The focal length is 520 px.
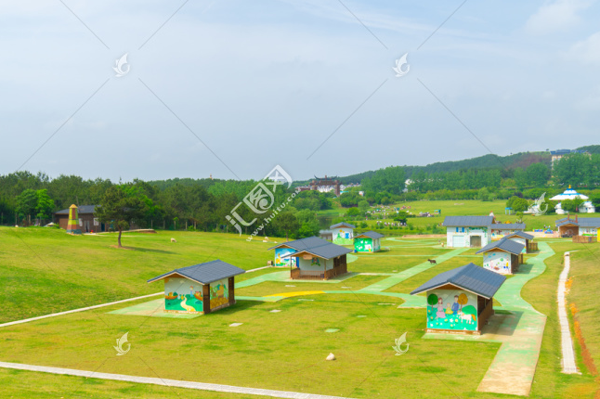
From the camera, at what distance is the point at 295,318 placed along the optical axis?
126 feet

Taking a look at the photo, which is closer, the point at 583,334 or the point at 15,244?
the point at 583,334

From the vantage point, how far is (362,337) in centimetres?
3268

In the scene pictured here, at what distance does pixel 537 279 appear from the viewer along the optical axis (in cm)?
5709

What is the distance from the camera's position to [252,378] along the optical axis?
80.2ft

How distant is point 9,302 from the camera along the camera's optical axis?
40.1 m

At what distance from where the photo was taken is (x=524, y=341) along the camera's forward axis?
31393 mm

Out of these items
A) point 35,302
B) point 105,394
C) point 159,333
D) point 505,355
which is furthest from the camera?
point 35,302

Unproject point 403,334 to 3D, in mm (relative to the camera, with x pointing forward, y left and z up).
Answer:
(32487, -6312, -8332)

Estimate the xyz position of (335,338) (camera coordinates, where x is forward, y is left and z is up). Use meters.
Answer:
(32.40, -2.17, -8.62)

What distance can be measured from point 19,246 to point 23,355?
35014 mm

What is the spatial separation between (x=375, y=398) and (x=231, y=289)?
24.8 meters

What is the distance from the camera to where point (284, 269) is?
6847 cm

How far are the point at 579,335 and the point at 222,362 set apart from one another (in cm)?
2217

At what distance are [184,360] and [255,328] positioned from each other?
8566 mm

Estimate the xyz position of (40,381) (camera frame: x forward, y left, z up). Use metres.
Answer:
(21.60, 11.17, -7.87)

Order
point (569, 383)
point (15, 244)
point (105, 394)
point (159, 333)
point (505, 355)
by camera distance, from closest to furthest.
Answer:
point (105, 394), point (569, 383), point (505, 355), point (159, 333), point (15, 244)

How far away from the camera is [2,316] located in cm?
3712

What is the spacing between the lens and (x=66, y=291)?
149 ft

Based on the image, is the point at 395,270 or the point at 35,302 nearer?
the point at 35,302

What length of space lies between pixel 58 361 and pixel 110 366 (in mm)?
3169

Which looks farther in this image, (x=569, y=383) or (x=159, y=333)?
(x=159, y=333)

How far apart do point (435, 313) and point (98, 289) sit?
31192mm
